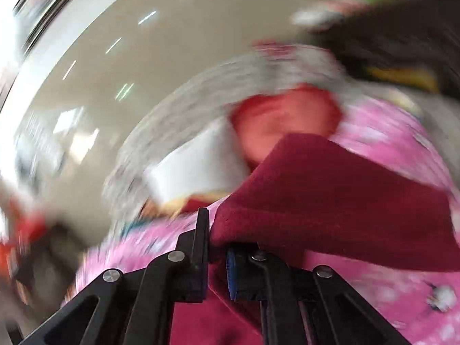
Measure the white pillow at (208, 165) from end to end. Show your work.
Real span ≈ 40.9 cm
Edge pixels: (157, 203), (238, 144)
Span in pixels = √((238 - 157)² + (203 - 144)²) = 100 px
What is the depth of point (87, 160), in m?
1.310
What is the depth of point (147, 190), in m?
0.950
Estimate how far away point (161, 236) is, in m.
0.522
